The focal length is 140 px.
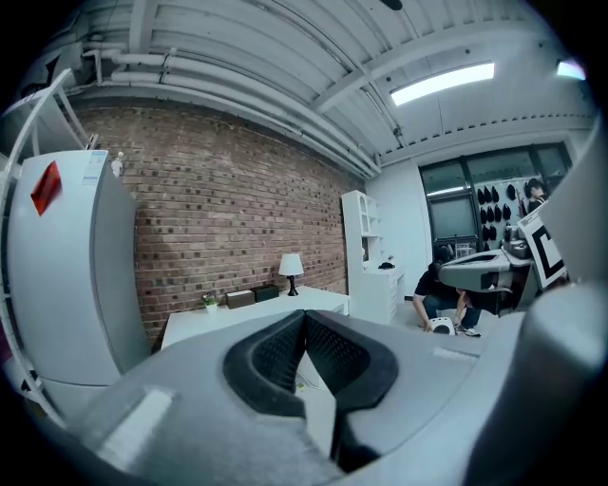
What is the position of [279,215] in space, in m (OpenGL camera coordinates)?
(-0.258, 0.274, -1.426)

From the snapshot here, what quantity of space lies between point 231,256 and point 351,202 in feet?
5.686

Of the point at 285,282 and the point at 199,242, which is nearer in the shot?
the point at 199,242

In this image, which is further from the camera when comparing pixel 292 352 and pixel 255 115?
pixel 255 115

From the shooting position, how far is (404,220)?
255.8cm

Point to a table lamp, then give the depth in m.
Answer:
[291, 268], 1.188 m

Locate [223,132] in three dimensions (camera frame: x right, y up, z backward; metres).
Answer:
(-0.765, 1.041, -1.045)

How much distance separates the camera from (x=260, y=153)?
4.290 ft

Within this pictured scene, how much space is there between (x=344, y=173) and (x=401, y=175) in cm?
133.4

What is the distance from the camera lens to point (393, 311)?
185.4cm

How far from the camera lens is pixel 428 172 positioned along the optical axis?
90.91 inches

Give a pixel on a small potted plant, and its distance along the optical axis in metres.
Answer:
[209,305], 0.808 metres

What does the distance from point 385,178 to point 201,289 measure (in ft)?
11.750

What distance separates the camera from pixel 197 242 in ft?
3.001

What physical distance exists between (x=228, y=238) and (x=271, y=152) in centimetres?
103.9

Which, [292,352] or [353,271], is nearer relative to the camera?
[292,352]

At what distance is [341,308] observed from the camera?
1.061 m

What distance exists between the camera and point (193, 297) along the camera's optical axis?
856 mm

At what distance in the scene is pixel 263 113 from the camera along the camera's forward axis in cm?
116.6
